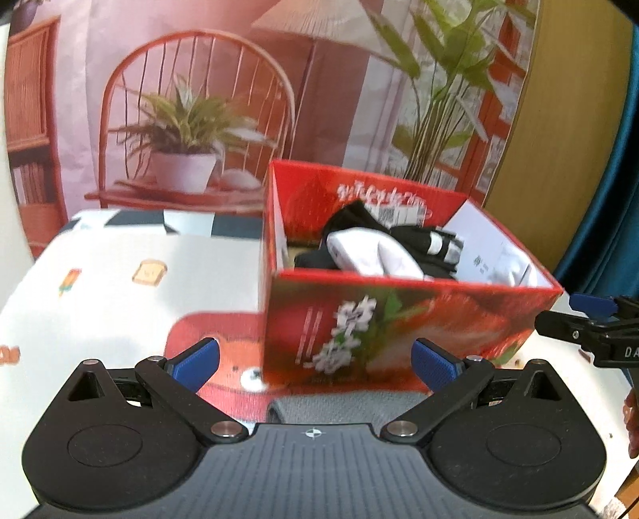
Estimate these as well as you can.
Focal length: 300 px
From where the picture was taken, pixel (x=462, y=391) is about 7.2 cm away.
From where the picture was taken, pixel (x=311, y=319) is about 20.1 cm away.
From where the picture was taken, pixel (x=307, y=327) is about 20.7 cm away.
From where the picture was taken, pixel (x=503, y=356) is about 28.7 cm away.
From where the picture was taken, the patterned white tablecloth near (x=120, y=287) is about 30.2 cm away.
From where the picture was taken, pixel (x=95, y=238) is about 36.4 cm away.
